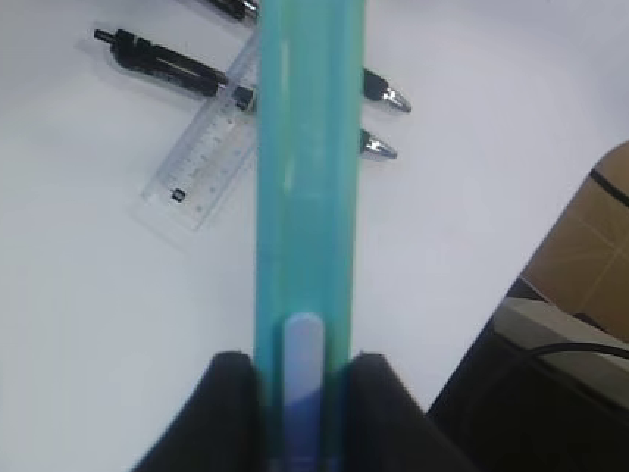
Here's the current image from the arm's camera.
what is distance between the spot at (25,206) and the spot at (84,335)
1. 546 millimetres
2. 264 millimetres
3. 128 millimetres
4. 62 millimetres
4.

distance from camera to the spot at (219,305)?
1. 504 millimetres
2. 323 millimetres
2.

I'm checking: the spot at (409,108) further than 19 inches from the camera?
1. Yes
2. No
2.

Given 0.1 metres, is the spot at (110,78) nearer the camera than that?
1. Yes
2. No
2.

